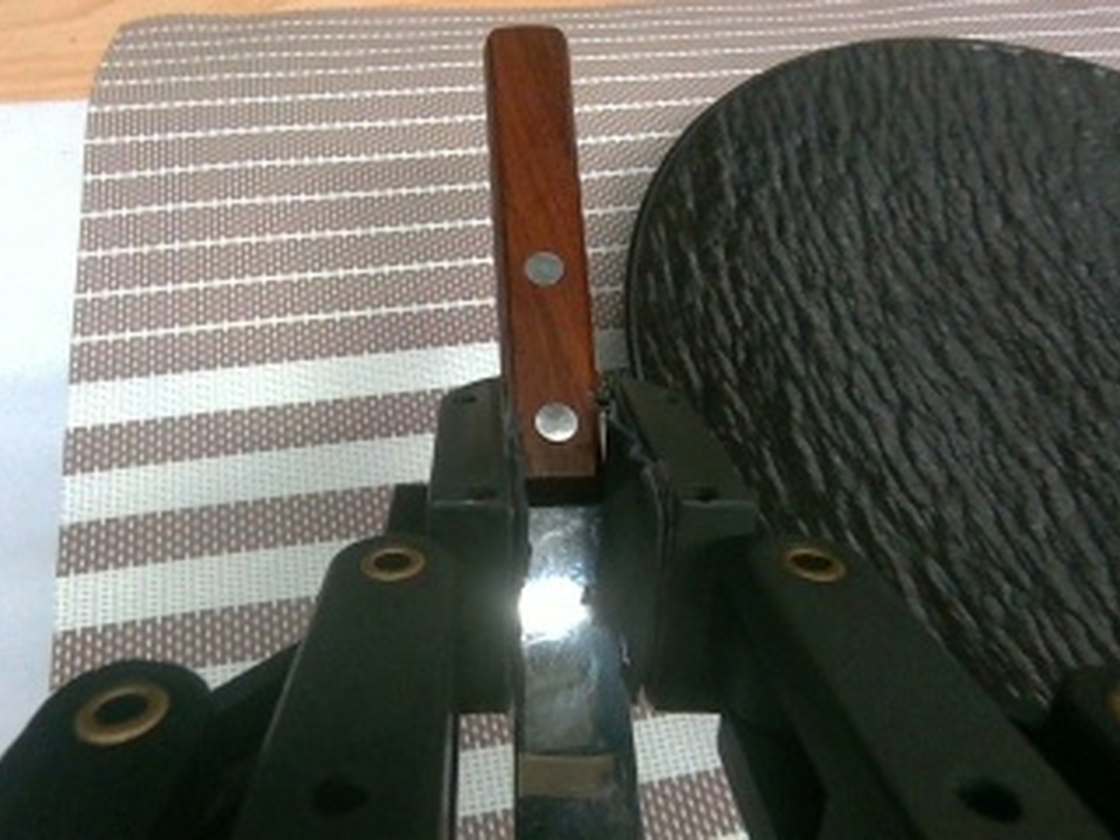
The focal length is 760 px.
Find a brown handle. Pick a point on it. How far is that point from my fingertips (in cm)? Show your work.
Where the fingertips would meet: pixel (551, 471), depth ≈ 11.4 cm
Brown handle: pixel (544, 334), depth ≈ 9.6 cm
Forward = object depth - fingertip depth = 9.6 - 11.4 = -1.8 cm
Right of the fingertips ≈ -0.2 cm
Down from the fingertips ≈ -1.8 cm
Straight-line distance = sqrt(forward^2 + right^2 + down^2) = sqrt((-1.8)^2 + (-0.2)^2 + (-1.8)^2) = 2.6 cm
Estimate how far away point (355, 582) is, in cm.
6.9
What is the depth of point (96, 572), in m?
0.15
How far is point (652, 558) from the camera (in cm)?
7.7
